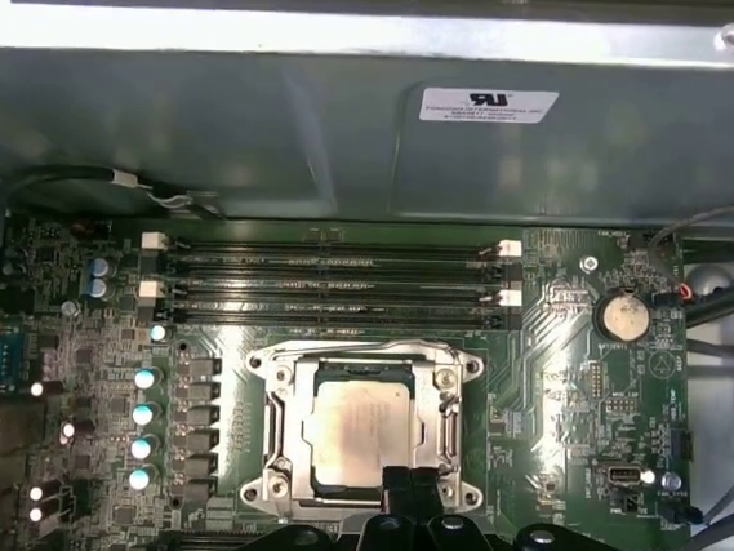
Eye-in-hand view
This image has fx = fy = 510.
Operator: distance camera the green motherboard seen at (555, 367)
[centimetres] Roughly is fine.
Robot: 22
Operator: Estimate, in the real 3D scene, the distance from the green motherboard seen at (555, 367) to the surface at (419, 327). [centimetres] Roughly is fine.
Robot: 6
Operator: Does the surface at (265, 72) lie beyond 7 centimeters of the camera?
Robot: Yes.
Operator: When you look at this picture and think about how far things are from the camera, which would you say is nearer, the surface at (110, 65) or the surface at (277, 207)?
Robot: surface at (110, 65)
